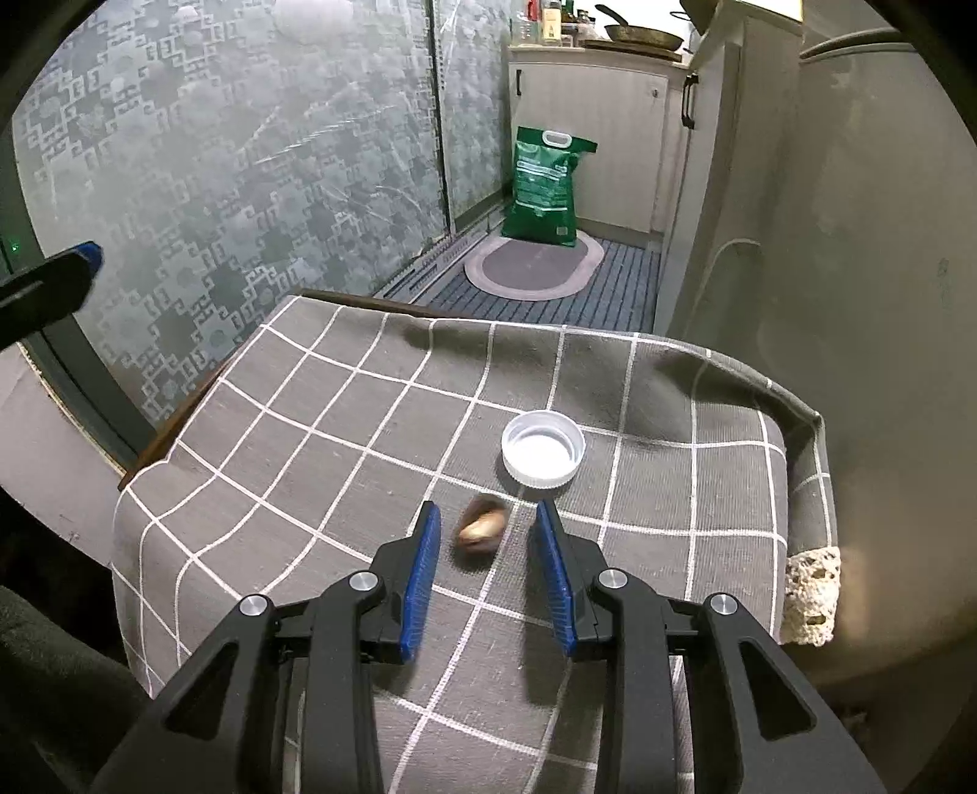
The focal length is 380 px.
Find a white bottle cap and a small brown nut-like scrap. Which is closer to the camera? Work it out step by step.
White bottle cap: pixel (543, 449), depth ≈ 14.7 cm
Small brown nut-like scrap: pixel (481, 526), depth ≈ 11.8 cm
Comparison: 11.8 < 14.7
Answer: small brown nut-like scrap
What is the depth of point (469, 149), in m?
0.987
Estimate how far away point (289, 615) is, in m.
0.067
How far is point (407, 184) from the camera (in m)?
0.756
